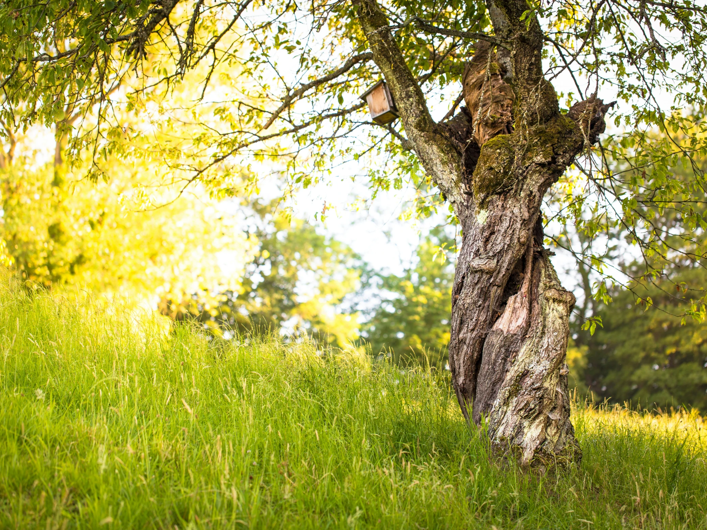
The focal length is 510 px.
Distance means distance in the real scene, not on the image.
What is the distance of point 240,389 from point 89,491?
1.55 metres

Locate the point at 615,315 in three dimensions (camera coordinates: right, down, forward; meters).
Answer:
(11.25, 2.18, 21.47)

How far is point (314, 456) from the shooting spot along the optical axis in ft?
10.0

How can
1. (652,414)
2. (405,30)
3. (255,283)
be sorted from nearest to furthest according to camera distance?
(405,30) → (652,414) → (255,283)

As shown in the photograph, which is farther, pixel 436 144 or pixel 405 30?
pixel 405 30

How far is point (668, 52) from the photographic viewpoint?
17.4 feet

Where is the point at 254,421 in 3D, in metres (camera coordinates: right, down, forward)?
(-0.64, 1.02, 3.30)

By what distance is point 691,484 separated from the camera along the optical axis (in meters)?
3.74

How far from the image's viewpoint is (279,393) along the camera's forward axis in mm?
3859

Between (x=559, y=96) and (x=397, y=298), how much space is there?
59.6 ft

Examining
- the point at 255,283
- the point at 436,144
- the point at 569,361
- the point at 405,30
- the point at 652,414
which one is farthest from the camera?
the point at 255,283

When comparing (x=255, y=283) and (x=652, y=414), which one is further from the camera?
(x=255, y=283)

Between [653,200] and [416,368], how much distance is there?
9.61 ft

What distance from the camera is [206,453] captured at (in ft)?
9.42

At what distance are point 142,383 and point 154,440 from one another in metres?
0.91

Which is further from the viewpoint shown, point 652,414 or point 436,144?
point 652,414

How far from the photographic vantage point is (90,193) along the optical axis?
39.8 feet

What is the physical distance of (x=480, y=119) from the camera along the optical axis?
4598mm

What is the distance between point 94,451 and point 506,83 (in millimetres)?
4418

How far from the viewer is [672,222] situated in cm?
1987

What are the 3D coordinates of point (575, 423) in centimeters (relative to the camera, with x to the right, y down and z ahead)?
(217, 155, 489)

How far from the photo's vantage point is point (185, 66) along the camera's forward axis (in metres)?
5.42

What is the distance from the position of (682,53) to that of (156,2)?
5.38m
